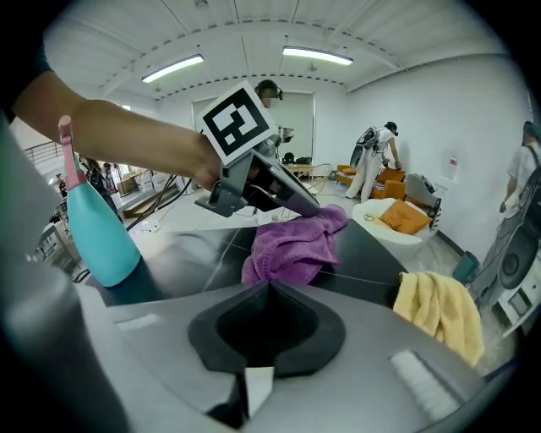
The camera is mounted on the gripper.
Say the depth of the point at [232, 192].
Options: 0.26 m | 0.15 m
0.15 m
Between the point at [344, 165] and the point at [302, 151], what's the distance?
Options: 2.72 m | 5.45 m | 1.36 m
1.36 m
How far does the point at [232, 192] sit from the point at [295, 104]?
Options: 6.29 m | 4.37 m
4.37 m
So how far away from us is the point at [295, 104] in this picture?
Options: 3.00 m | 5.62 m | 1.60 m | 10.53 m
3.00 m
What is the Euclidean distance between the point at [159, 230] and the point at [203, 215]?
Options: 0.75 m | 1.58 m
0.75 m
does the point at [189, 117] exceed 1.3 m in distance from the camera
Options: Yes | No
Yes
